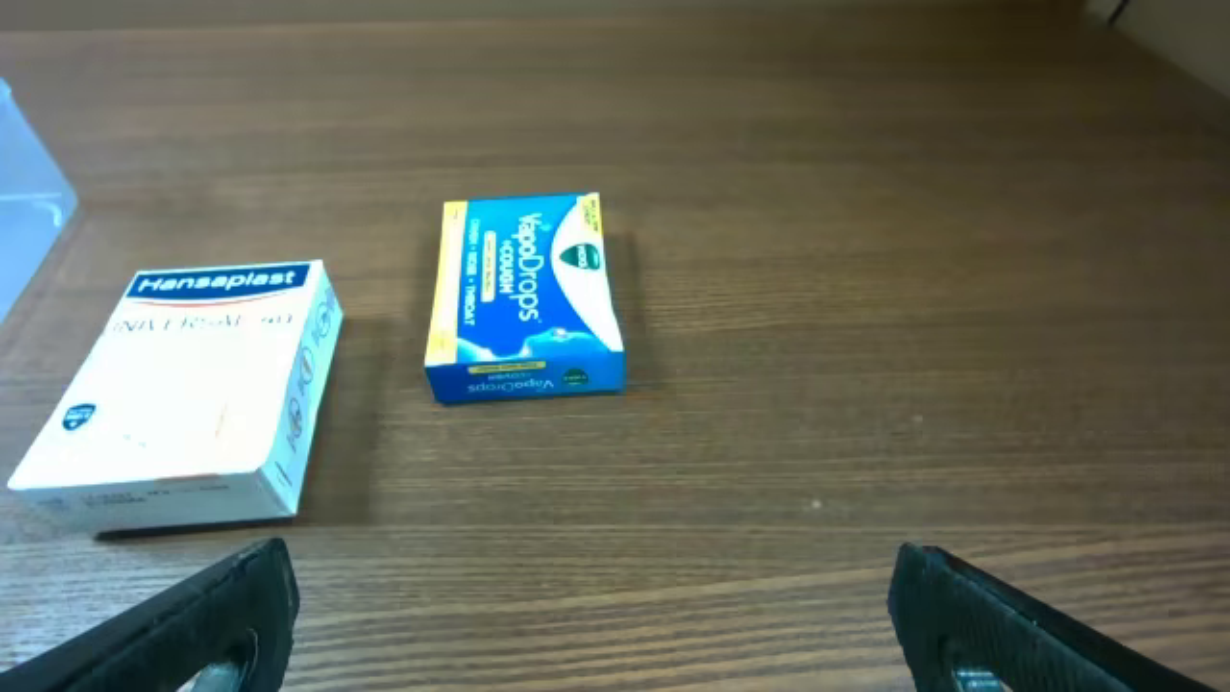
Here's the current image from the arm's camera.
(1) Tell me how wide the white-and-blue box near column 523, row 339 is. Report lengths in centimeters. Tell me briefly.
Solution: My estimate is 7.5 centimetres.
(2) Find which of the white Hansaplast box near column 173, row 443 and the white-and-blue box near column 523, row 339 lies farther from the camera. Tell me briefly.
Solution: That would be the white-and-blue box.
